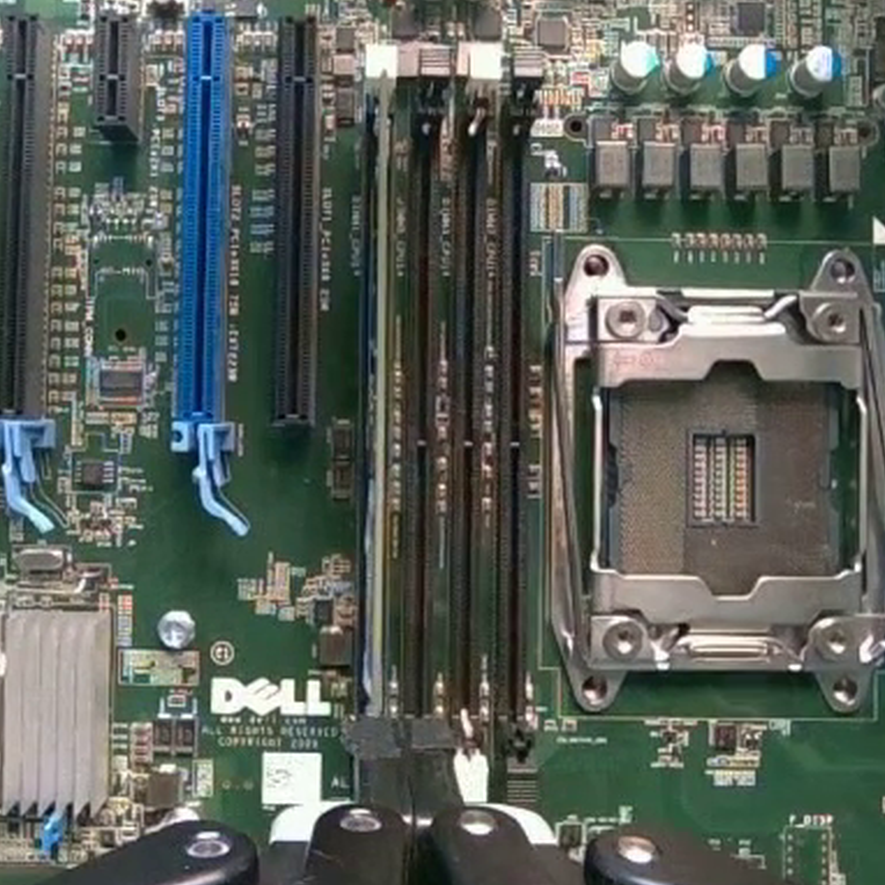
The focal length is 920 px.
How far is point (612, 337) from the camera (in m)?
0.203
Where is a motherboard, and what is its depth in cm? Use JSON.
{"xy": [309, 300], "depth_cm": 20.2}
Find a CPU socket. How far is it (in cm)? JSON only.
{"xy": [721, 420], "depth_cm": 20.3}
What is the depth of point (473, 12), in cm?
21.0
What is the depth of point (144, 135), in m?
0.209
